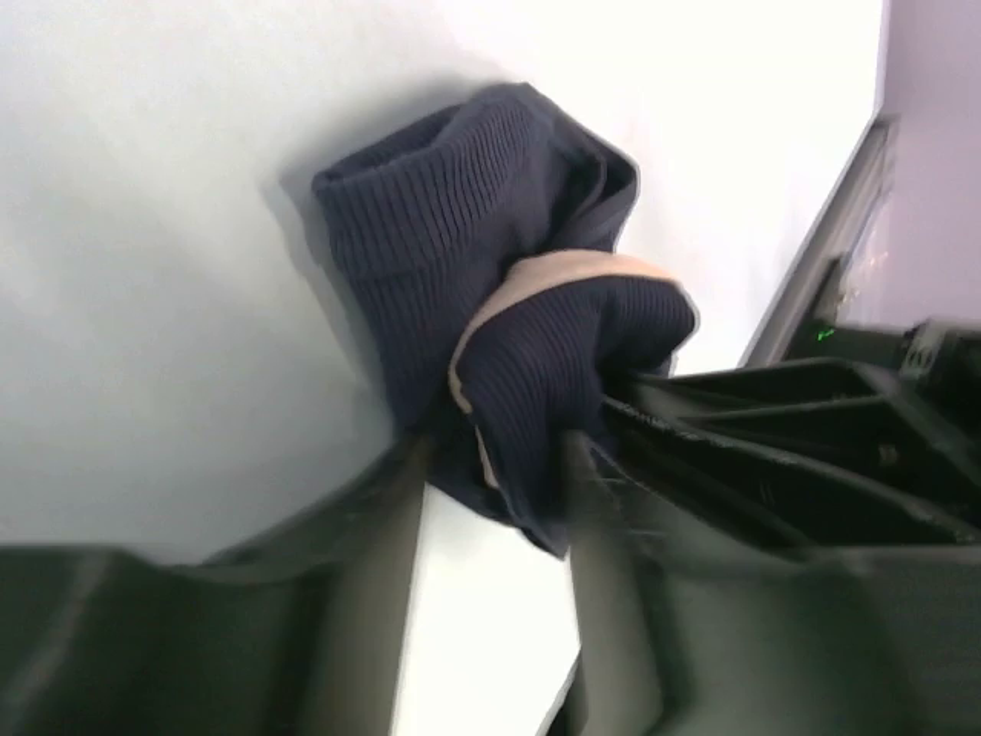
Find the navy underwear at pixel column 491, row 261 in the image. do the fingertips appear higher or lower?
lower
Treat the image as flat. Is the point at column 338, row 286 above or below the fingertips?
above
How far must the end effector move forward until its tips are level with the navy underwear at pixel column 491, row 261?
about 3.1cm
